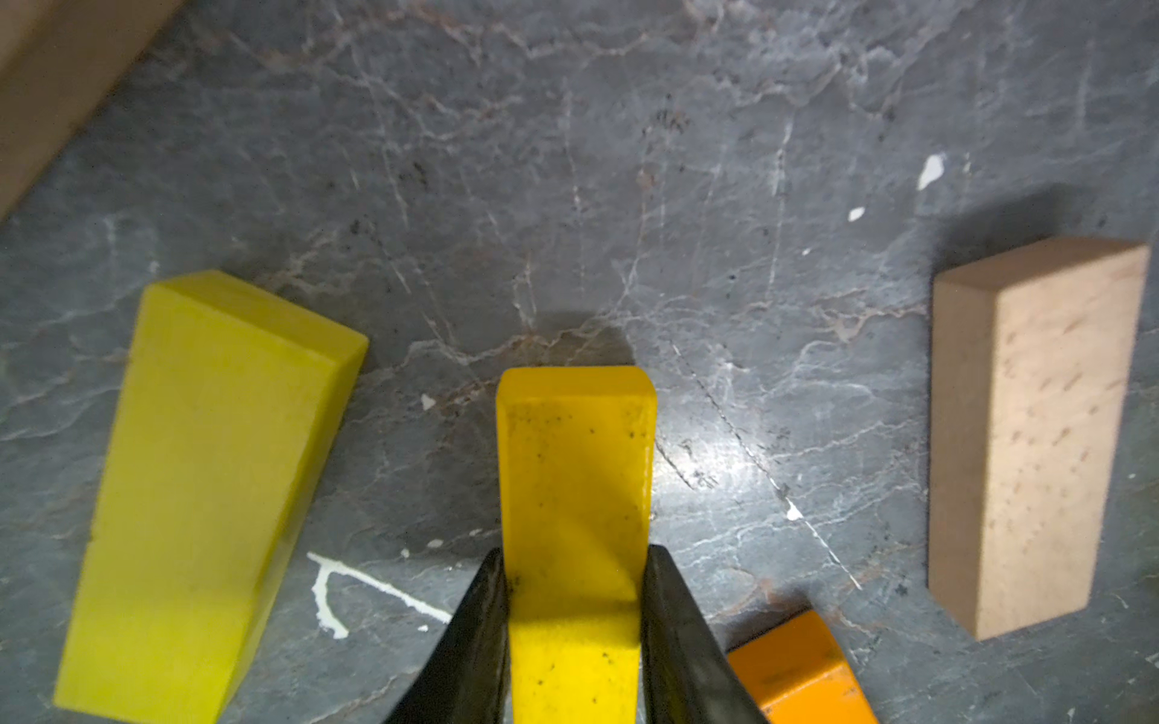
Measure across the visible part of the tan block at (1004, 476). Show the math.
Actual size ≈ 9.1 cm
Opposite edges: (976, 639), (1047, 239)
Size in the image = √((1047 − 976)² + (639 − 239)²) = 406 px
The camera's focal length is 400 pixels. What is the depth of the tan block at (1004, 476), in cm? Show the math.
Distance = focal length × actual size / size in the image = 400 × 9.1 / 406 = 9.0 cm
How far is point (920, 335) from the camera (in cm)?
9.0
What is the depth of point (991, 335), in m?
0.076
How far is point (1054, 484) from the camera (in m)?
0.087
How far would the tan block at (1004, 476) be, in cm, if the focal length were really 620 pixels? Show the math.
Distance = focal length × actual size / size in the image = 620 × 9.1 / 406 = 13.9 cm
